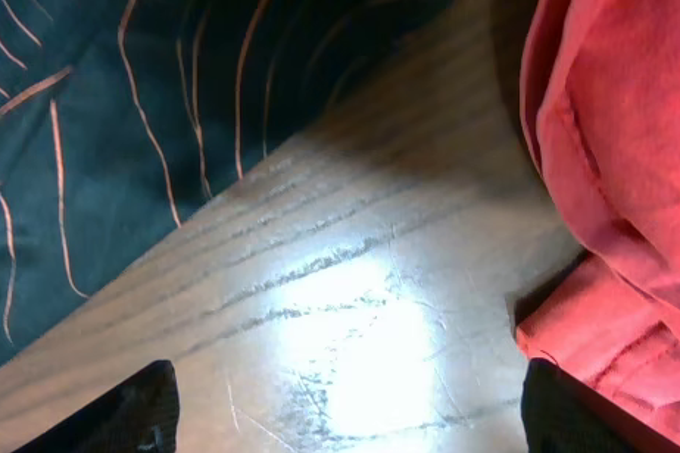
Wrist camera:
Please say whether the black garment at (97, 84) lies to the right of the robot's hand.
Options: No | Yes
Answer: No
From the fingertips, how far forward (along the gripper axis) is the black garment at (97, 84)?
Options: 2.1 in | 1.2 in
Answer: 2.1 in
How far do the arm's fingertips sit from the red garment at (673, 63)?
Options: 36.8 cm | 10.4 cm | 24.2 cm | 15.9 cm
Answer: 10.4 cm
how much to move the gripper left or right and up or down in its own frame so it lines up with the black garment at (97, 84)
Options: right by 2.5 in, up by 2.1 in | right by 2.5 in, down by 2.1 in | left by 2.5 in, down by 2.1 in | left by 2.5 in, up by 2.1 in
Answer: left by 2.5 in, up by 2.1 in
